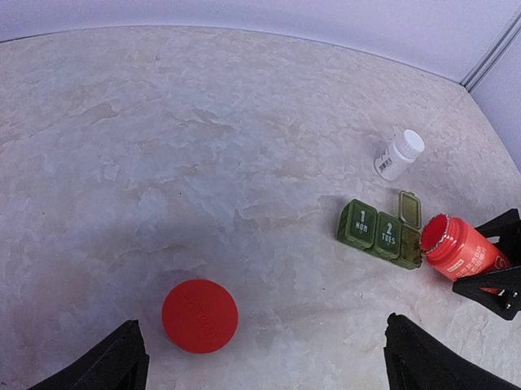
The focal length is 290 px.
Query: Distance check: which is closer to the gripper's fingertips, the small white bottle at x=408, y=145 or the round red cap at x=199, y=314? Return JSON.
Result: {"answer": "round red cap"}
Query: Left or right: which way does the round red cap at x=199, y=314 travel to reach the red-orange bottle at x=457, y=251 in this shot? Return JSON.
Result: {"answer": "right"}
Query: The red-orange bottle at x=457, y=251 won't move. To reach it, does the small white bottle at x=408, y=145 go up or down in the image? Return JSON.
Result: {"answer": "down"}
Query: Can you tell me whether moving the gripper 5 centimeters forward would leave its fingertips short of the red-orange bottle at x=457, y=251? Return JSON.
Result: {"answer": true}
